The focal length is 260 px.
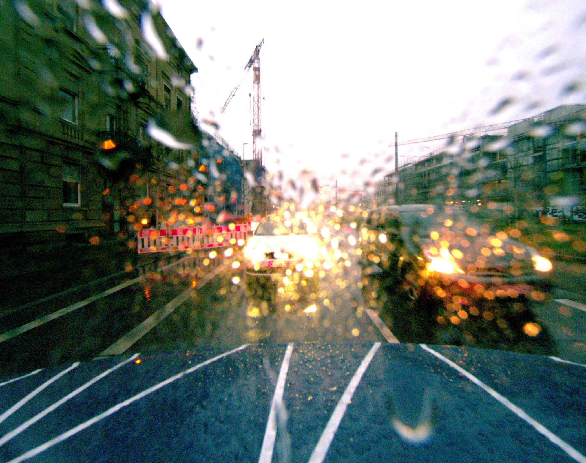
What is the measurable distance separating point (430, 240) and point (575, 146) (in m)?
58.5

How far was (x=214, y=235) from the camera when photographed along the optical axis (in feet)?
35.4

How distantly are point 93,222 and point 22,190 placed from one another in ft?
10.9

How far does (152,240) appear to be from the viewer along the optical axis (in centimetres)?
980

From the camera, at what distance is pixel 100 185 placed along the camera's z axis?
1224cm

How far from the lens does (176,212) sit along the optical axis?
67.3 feet

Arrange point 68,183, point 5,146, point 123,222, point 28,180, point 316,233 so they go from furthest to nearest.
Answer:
point 123,222, point 68,183, point 28,180, point 5,146, point 316,233

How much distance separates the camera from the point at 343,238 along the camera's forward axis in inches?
607

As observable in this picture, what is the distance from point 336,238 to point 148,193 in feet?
41.1

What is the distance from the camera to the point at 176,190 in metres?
20.3

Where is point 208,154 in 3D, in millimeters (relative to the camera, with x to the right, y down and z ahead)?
(-7807, -7110, 23298)

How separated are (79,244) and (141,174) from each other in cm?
535

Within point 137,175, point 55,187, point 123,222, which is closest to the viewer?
point 55,187

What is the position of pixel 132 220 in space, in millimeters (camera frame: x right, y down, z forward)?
(-8280, -594, 13228)

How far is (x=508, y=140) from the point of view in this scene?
203ft

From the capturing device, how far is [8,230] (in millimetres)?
8485

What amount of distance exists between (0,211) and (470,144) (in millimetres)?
85451

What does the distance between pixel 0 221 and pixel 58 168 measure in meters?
2.82

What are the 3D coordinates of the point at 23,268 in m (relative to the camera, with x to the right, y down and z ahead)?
(-7.68, 1.04, 7.38)

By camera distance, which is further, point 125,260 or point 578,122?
point 578,122

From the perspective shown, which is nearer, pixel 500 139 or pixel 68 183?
pixel 68 183

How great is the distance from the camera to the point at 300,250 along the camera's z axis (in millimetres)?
5792

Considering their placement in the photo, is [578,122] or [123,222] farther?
[578,122]
